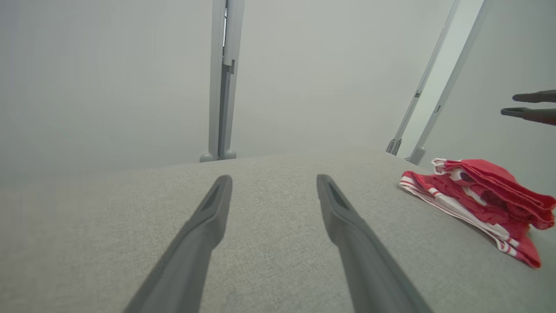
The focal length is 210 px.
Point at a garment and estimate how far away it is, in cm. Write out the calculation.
Pixel: (478, 204)
Edges: (469, 223), (502, 168)
Size in the image = √((502 - 469)² + (223 - 168)²) = 64 px
True size ≈ 9.3 cm
Depth = focal length × true size / size in the image = 210 × 9.3 / 64 = 30.5 cm
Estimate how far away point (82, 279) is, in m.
0.146
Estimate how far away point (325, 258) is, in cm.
20.0
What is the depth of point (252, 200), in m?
0.260
